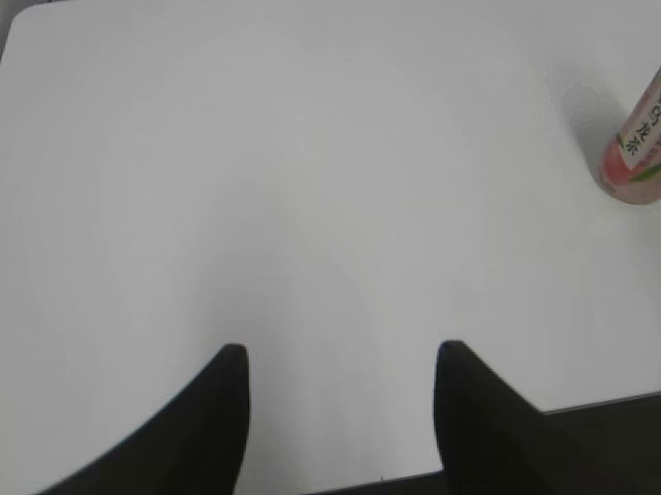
How far does pixel (601, 158) lie from the point of view of this shot? Reply in plain English.
=> It's about 44.1 cm away.
What's the 3D distance pixel (301, 197) to pixel (601, 158)? Reply in plain English.
=> Approximately 26.2 cm.
What's the camera's distance to pixel (642, 197)? Reply in plain English.
=> Roughly 42.0 cm.
